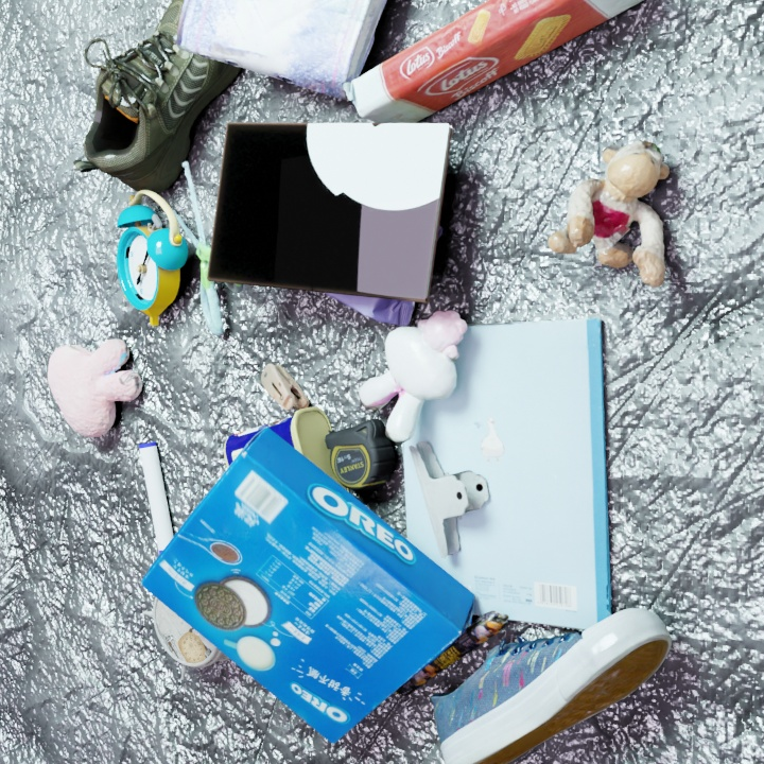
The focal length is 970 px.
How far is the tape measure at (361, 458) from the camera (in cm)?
87.8
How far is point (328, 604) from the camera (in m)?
0.836
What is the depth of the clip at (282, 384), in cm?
92.9
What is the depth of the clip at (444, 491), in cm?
83.0
